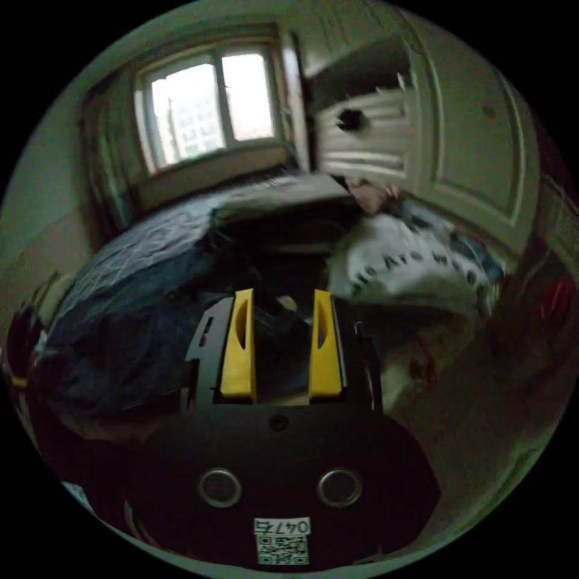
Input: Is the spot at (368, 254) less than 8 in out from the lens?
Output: no
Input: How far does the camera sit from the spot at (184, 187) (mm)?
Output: 2346 mm
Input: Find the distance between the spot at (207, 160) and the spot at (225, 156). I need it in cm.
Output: 34.0 cm
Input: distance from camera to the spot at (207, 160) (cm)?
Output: 221.0 cm
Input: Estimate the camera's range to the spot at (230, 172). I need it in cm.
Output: 249.0 cm
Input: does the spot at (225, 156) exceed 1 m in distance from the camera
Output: yes
